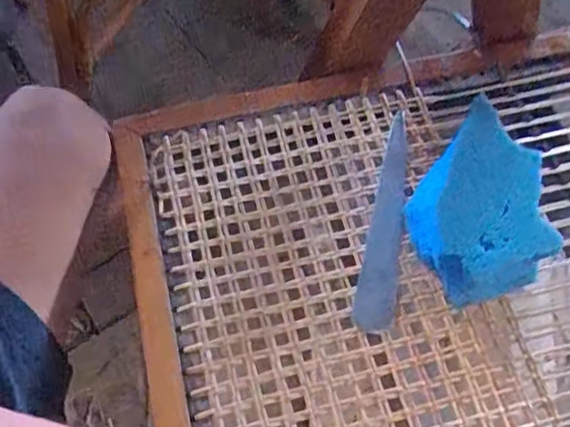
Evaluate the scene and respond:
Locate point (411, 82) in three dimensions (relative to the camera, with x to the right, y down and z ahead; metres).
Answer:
(0.105, -0.109, 0.504)

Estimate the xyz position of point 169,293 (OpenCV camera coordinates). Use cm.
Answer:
(-8.2, 5.7, 42.9)

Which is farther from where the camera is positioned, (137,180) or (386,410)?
(137,180)

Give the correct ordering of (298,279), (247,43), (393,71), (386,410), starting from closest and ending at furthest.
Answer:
1. (386,410)
2. (298,279)
3. (393,71)
4. (247,43)

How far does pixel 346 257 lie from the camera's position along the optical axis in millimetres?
440

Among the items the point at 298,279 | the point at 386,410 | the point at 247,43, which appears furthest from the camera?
the point at 247,43

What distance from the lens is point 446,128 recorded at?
488mm

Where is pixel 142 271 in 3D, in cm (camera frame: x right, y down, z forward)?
(-10.3, 4.2, 43.5)

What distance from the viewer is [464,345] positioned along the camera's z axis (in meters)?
0.41

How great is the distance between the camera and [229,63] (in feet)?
3.93

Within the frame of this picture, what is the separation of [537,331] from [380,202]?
0.14 m

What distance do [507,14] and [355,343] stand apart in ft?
0.99

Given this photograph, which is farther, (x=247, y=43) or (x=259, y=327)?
(x=247, y=43)

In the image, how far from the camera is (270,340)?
413mm

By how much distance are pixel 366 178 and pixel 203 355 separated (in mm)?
183

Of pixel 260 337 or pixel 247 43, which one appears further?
pixel 247 43

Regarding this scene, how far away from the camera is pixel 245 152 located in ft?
1.57

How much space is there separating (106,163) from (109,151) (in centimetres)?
1.0

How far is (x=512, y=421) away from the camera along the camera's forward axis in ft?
1.28

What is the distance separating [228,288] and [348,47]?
217mm

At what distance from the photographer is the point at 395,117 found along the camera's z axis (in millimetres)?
494

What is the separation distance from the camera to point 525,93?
0.51 meters

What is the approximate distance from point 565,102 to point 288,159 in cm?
23.8
